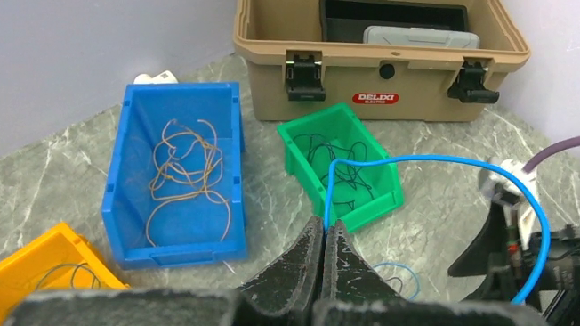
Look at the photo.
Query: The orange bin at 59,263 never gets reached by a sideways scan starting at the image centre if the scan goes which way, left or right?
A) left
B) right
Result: B) right
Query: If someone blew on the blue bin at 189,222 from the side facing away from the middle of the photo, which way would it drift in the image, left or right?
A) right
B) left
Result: A) right
